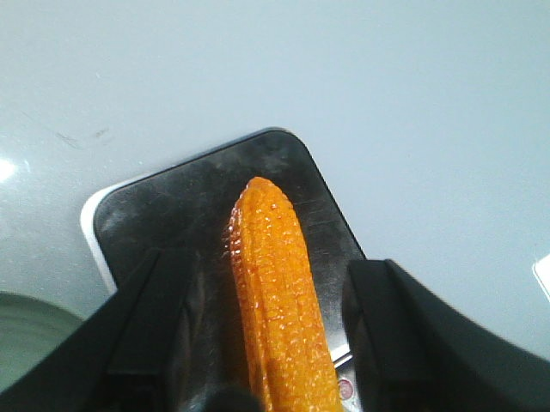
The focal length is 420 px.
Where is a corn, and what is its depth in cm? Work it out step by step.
Pixel: (290, 368)
Edge pixels: (240, 303), (314, 291)
Span in pixels = √((314 − 240)² + (303 − 291)²) = 75 px
True span ≈ 3.6 cm
Depth = focal length × true span ÷ span in pixels = 420 × 3.6 ÷ 75 = 20.2 cm
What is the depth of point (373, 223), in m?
0.301
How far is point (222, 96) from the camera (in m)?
0.304
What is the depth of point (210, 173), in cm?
24.6
